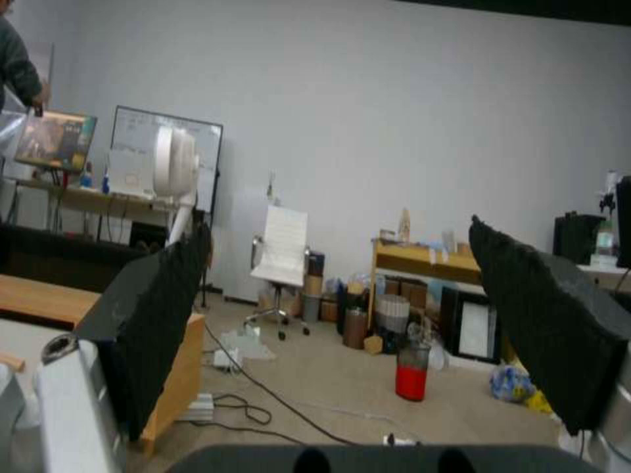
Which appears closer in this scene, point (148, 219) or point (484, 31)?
point (148, 219)

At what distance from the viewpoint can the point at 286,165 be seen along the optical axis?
4035 millimetres

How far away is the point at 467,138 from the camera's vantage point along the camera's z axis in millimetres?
3907

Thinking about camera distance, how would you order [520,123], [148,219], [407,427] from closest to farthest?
[407,427] → [148,219] → [520,123]

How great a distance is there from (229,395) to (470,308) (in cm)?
222.5

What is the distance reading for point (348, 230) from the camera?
394.4 cm

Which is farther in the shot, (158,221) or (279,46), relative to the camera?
(279,46)

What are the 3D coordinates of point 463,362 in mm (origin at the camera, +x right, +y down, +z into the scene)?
(1258, 806, 2739)

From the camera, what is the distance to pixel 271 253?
10.310ft

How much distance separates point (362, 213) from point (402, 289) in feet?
2.89

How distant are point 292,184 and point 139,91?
2.27m

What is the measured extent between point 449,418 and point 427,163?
2631mm

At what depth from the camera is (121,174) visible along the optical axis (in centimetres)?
227.9

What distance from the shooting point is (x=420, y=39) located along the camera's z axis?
13.045 ft

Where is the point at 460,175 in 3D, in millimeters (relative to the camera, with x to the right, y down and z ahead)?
(1757, -565, 3899)

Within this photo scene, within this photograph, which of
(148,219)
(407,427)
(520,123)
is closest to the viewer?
(407,427)

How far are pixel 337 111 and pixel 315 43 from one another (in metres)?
0.73

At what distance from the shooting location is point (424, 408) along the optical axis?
1891 mm

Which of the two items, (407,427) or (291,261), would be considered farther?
(291,261)

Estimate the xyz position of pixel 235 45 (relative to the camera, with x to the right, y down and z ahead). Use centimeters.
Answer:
(-104.7, -186.3, 412.7)

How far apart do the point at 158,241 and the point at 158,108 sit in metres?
2.19

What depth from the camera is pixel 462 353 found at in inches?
112.43

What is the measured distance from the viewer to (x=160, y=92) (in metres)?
4.18
